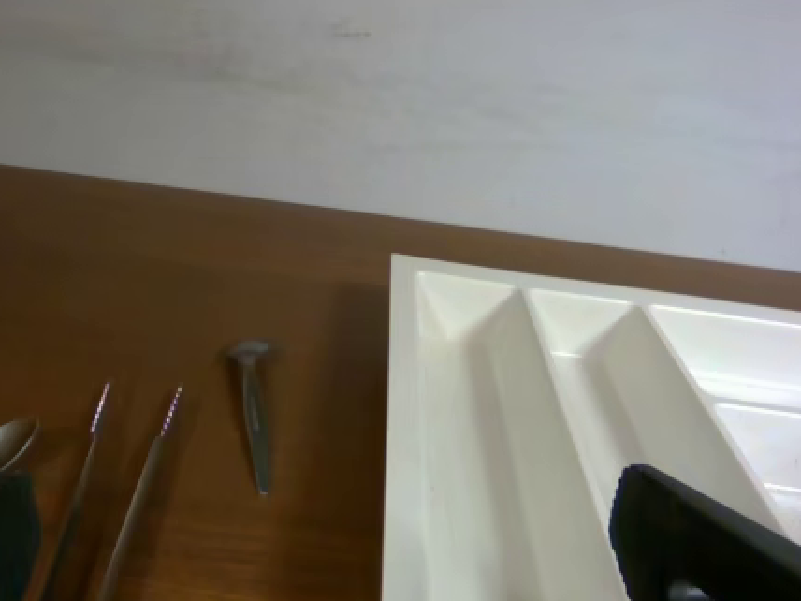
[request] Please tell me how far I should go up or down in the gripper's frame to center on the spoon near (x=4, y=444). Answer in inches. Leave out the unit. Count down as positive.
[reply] 5.3
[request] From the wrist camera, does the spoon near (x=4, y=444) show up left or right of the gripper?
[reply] left
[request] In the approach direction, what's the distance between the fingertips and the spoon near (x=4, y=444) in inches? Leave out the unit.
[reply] 6.6
